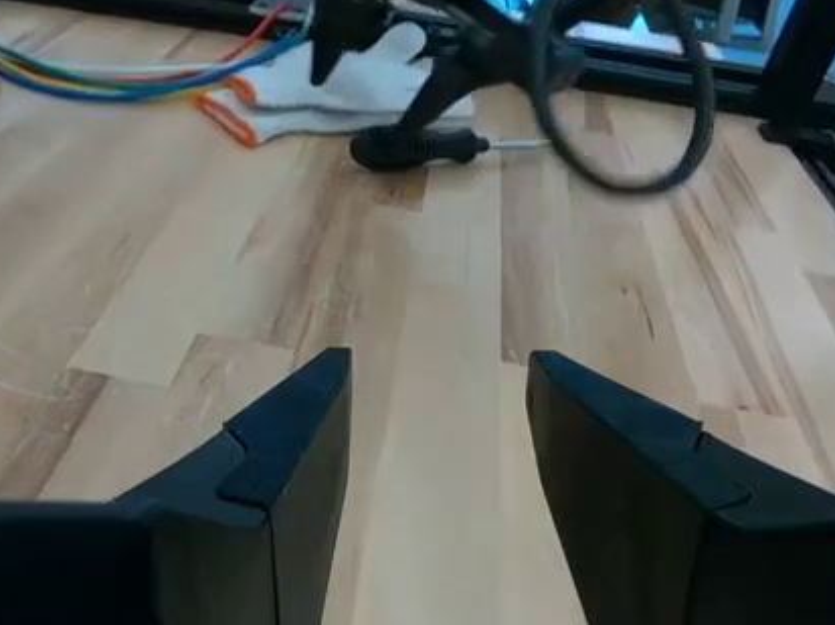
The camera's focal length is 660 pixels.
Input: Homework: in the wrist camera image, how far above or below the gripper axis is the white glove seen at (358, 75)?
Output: 1in up.
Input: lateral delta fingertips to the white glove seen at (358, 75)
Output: 1in to the left.
